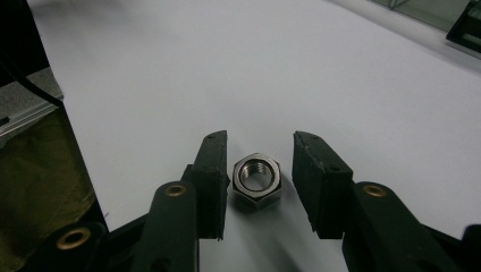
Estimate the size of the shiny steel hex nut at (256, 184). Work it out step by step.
True size ≈ 2.3 cm
Endpoints: (256, 153), (256, 207)
Size in the image = 207 - 153 = 54 px
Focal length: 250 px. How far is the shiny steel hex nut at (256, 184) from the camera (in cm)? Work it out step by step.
Distance from the camera = focal length · true size / size in the image = 250 · 2.3 / 54 = 10.6 cm
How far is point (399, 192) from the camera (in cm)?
10.7
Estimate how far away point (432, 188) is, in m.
0.11
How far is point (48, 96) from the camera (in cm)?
40.0
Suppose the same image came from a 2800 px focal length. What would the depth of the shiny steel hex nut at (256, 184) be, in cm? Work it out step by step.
Distance from the camera = focal length · true size / size in the image = 2800 · 2.3 / 54 = 119.3 cm
